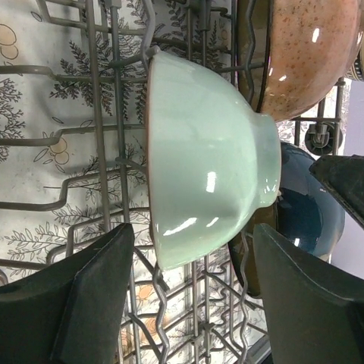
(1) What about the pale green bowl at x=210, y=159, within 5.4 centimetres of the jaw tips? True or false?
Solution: true
